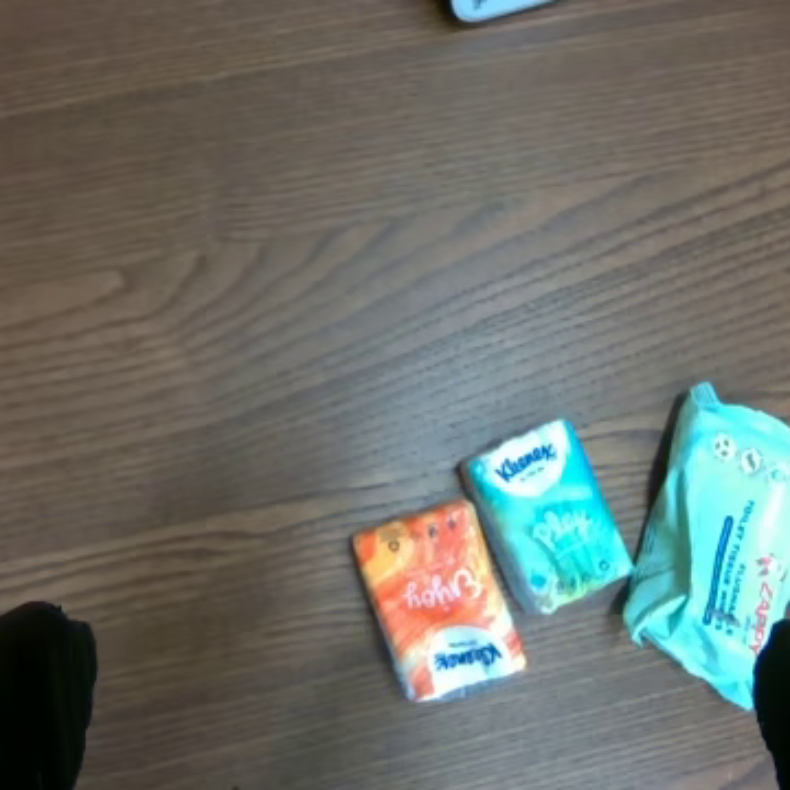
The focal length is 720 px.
### Which of the two, the orange tissue pack located at (x=424, y=558) or the teal wipes pack located at (x=736, y=512), is longer in real life?
the teal wipes pack

### Is the teal tissue pack located at (x=532, y=481) narrow enough to fit in the gripper, which opens to 2 cm?
no

### To place the teal wipes pack located at (x=736, y=512) at the teal tissue pack located at (x=532, y=481), which direction across the image would it travel, left or right?
left

### Moving the orange tissue pack located at (x=424, y=558) horizontally to reach the teal wipes pack located at (x=736, y=512): right or left?
right

